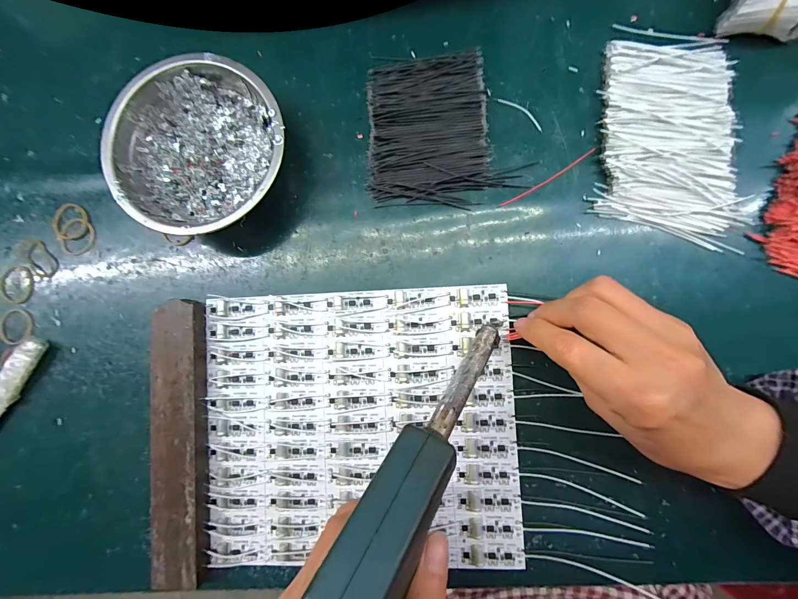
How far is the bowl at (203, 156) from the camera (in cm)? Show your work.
Edge pixels: (99, 145), (284, 145)
Real size ≈ 13.7 cm
Size in pixels = 284 - 99 = 185 px
Focal length ≈ 340 px
Distance from the camera = focal length · real size / size in pixels = 340 · 13.7 / 185 = 25.2 cm
